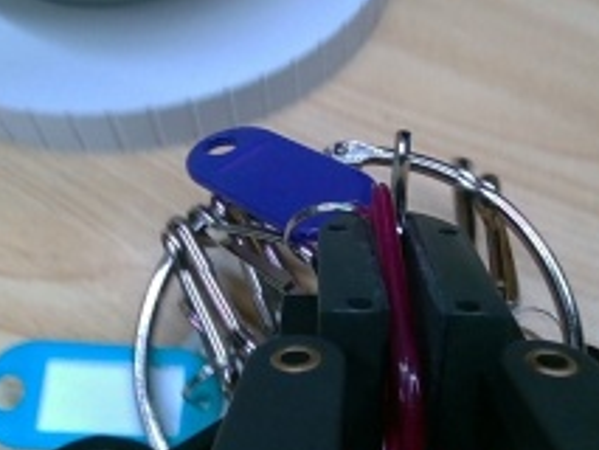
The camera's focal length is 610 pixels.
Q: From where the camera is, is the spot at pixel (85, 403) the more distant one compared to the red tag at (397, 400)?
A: yes
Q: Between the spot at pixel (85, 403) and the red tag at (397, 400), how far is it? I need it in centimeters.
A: 8.1 centimeters
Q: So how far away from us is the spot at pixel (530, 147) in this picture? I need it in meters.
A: 0.168 meters
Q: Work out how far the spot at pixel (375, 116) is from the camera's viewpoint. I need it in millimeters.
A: 175 millimeters
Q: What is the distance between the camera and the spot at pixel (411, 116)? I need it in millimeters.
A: 174 millimeters
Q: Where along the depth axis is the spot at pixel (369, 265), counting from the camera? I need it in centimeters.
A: 9.0 centimeters
